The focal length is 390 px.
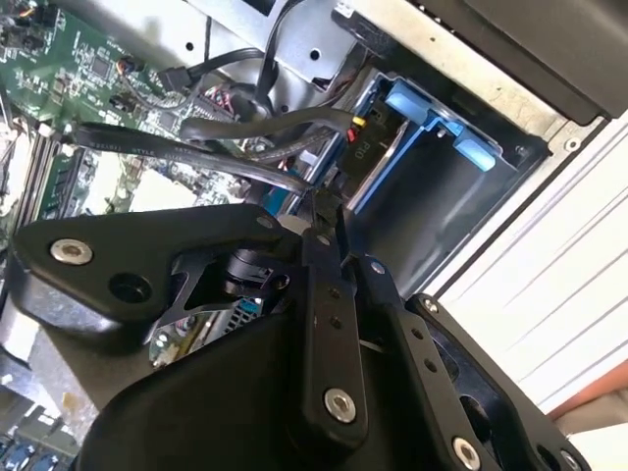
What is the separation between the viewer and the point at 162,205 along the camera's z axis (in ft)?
1.050

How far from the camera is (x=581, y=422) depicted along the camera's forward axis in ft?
1.784

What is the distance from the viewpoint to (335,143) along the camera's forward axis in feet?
0.545

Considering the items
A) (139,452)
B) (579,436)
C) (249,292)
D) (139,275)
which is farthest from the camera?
(579,436)

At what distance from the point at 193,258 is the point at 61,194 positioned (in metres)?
0.297

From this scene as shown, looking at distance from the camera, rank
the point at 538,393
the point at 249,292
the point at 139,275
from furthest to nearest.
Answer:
1. the point at 538,393
2. the point at 249,292
3. the point at 139,275

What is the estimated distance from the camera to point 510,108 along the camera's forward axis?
13.0 centimetres

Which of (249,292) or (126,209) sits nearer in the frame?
(249,292)

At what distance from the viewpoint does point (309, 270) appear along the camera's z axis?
0.315 feet

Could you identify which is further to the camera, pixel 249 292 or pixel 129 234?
pixel 249 292

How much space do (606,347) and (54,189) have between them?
20.28 inches

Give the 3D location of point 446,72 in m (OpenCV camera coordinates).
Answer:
(0.044, -0.054, 0.127)

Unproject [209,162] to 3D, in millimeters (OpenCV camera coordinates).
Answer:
(-40, -28, 151)

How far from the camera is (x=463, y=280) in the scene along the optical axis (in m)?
0.352

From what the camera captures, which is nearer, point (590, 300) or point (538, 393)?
point (590, 300)

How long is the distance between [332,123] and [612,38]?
3.61 inches

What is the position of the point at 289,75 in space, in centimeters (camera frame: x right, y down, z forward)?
(-1.7, -11.8, 28.5)

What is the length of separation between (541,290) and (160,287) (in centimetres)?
36.4

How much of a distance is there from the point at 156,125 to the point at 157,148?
0.177m

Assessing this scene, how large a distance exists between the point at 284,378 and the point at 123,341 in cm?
2.9

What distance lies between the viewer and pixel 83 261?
68 mm

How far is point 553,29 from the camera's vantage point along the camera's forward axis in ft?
0.385

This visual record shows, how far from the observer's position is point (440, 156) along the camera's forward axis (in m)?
0.241
